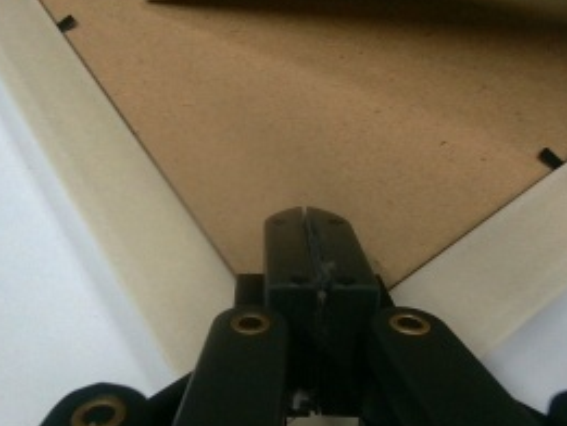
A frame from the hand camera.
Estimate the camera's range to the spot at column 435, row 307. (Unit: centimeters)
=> 10.9cm
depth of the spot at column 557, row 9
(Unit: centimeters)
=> 18.2cm
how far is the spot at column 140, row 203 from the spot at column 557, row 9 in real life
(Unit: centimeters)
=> 16.7cm
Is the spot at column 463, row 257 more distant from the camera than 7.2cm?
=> yep
